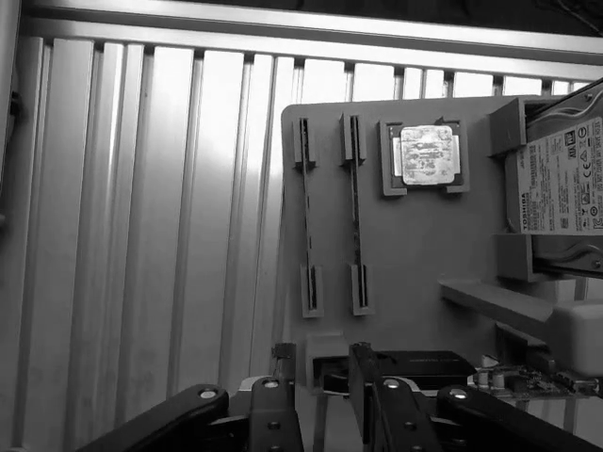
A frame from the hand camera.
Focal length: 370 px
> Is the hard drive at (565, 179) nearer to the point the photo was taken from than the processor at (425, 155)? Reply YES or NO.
YES
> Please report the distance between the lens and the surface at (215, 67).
29.3 cm from the camera.
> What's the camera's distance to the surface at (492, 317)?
Depth: 21.4 cm.
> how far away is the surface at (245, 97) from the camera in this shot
It's about 29.6 cm away.
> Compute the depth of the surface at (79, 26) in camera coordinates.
Its depth is about 29.0 cm.
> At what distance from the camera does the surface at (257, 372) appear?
It's about 29.3 cm away.
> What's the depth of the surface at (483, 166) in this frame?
Roughly 28.4 cm from the viewpoint.
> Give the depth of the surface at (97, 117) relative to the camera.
Roughly 29.3 cm.
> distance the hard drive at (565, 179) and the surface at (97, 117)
I get 33.2 cm.
